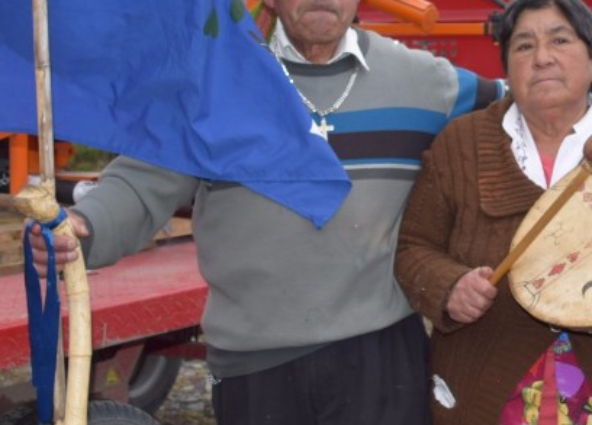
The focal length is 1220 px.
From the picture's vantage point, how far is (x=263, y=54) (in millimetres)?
2528

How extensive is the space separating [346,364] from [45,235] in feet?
2.49

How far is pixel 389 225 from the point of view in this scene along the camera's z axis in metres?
2.65

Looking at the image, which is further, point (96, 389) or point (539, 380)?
point (96, 389)

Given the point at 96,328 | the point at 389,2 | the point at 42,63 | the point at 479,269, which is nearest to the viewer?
the point at 42,63

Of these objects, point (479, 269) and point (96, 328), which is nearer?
point (479, 269)

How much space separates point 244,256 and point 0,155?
2.06 meters

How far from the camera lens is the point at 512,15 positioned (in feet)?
8.51

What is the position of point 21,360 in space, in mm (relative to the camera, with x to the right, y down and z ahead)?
(-623, 336, 2874)

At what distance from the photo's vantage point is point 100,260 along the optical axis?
94.7 inches

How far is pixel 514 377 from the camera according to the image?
8.33ft

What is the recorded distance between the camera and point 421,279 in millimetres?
2504

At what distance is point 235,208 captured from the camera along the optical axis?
102 inches

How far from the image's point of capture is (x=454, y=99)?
280 cm

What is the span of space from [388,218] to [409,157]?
0.50ft

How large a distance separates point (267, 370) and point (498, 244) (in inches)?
21.8

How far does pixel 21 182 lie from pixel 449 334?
165 cm

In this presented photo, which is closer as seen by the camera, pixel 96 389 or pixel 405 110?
pixel 405 110

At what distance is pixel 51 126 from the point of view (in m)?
2.07

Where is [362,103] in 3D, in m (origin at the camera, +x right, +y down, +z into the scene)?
(0.14, -0.24, 2.64)

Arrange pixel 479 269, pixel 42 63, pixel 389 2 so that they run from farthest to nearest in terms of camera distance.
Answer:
pixel 389 2, pixel 479 269, pixel 42 63

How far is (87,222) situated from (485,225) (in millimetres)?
827

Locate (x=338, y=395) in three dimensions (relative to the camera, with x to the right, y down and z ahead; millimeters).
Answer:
(91, 381, 2575)
